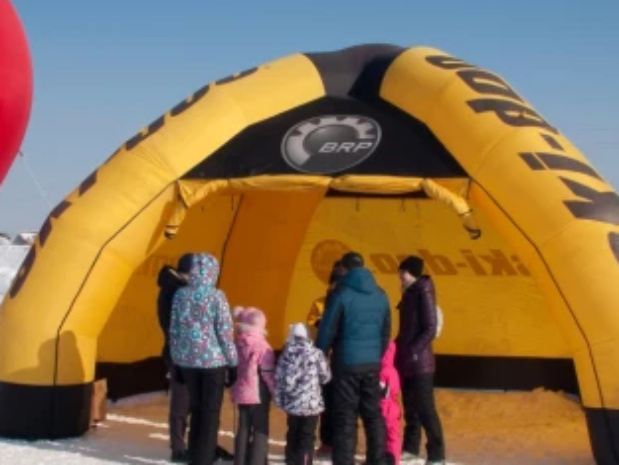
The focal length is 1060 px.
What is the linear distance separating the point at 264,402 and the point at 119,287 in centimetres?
185

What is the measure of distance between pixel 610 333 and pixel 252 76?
3.64 metres

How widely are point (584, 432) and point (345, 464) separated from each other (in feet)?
8.55

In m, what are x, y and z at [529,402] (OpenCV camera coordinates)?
(2.02, 1.56, 9.83)

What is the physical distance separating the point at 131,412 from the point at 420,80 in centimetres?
405

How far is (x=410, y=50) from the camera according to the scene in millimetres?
8835

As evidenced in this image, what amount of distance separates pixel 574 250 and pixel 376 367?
59.3 inches

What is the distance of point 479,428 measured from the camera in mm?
8829

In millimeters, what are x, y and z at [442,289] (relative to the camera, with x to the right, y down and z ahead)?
(1312, 567, 10552)

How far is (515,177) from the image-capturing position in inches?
291

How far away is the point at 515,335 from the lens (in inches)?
405

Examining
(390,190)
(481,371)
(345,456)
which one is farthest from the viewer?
(481,371)

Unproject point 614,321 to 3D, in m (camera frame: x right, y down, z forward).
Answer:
(1.92, 0.56, 6.73)

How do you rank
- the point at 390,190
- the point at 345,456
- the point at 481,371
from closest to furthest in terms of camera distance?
the point at 345,456 → the point at 390,190 → the point at 481,371

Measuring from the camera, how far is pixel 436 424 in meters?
7.08

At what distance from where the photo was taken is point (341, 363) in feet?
22.3

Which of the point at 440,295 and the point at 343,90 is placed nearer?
the point at 343,90

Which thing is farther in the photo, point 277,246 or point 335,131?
point 277,246

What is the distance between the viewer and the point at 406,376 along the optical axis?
717 centimetres

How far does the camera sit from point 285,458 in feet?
24.2

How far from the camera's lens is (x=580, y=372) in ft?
22.4

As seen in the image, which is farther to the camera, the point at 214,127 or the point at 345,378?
the point at 214,127

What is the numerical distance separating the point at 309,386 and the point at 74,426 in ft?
7.59
